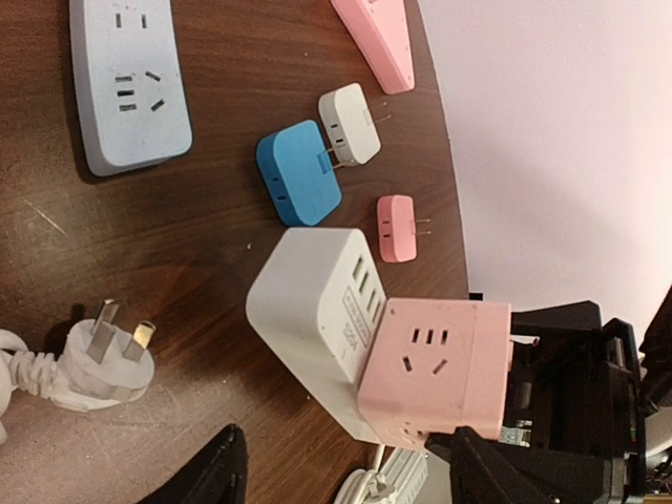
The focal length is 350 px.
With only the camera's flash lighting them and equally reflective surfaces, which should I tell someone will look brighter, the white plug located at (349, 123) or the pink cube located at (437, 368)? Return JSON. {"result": "the pink cube"}
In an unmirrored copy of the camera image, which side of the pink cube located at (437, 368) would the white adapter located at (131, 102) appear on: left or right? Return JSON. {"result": "left"}
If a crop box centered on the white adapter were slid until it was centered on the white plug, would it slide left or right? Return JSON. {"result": "right"}
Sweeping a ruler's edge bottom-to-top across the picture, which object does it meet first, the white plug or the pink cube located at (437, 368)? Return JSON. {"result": "the pink cube"}
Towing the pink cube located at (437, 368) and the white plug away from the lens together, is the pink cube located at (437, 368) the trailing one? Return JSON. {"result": "yes"}
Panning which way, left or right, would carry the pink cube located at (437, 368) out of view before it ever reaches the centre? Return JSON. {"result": "left"}
